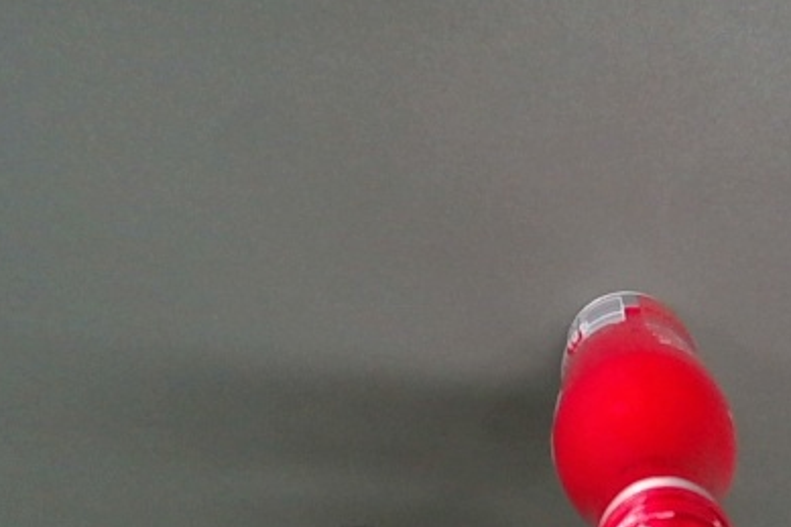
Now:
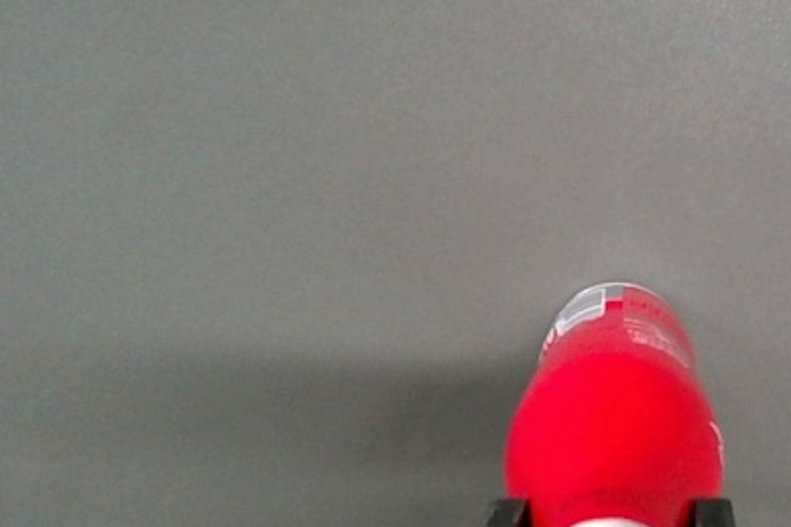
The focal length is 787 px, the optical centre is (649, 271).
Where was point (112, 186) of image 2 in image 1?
[221, 187]
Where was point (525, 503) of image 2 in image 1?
moved
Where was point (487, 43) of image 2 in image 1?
[552, 71]
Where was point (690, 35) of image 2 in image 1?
[730, 68]
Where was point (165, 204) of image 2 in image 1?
[266, 204]
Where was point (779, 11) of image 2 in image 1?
out of view
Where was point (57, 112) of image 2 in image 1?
[178, 122]
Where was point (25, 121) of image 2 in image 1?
[150, 128]
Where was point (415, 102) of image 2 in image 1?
[488, 121]
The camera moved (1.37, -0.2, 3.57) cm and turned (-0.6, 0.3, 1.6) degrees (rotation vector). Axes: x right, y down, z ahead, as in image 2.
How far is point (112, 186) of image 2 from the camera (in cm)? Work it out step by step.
Same point in image 1: (221, 187)
Lens distortion: small
Corrected for the turn = (221, 187) rotated by (0.6, -0.3, -1.6) degrees = (213, 190)
Disparity in x = 213 − 112 = 101 px
Pixels from centre = 213 − 649 = -436 px
Depth = (focal length × move right − pixels from centre × move ahead) ÷ disparity = (787 × 1.37 − (-436) × 3.57) ÷ 101 = (1078.19 − (-1556.52)) ÷ 101 = 2634.71 ÷ 101 = 26.1 cm
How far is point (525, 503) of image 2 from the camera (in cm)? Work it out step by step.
Same point in image 1: it moved, so can't triangulate
Depth ≈ 15.1 cm
